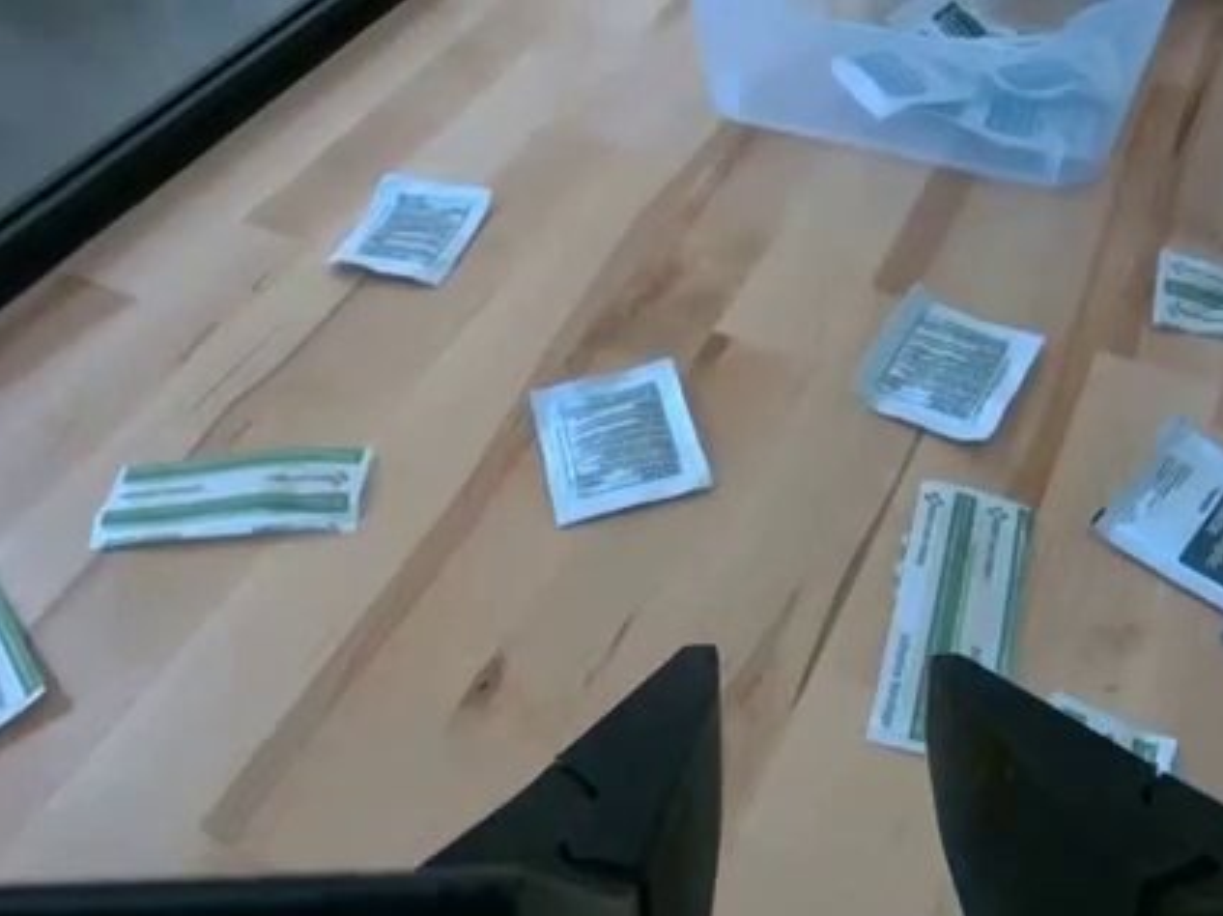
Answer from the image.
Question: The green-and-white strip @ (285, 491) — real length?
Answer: The estimated length of the green-and-white strip @ (285, 491) is 8.8 cm.

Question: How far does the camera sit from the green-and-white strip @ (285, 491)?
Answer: The image puts the green-and-white strip @ (285, 491) at a depth of 30.9 cm.

